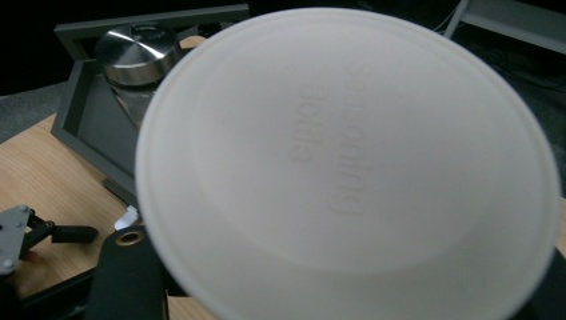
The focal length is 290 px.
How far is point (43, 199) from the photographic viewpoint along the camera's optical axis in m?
0.37

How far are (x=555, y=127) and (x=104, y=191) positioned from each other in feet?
6.57

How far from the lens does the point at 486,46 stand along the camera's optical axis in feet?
6.20

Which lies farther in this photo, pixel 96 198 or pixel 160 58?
pixel 96 198

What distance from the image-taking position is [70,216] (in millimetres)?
360

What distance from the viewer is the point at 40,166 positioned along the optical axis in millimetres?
405

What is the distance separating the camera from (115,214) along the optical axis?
1.195ft

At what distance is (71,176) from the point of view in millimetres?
396

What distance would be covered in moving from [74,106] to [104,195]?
124mm

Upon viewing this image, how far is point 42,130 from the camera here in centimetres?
44.5

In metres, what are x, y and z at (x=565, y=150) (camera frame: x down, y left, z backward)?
(-0.047, -1.372, -1.401)

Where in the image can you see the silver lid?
(136, 44)

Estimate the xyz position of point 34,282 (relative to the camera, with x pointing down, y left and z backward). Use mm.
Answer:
(135, 275, -319)

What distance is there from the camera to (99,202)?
1.226 feet

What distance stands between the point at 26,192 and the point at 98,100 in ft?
0.55

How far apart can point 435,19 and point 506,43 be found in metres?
0.52
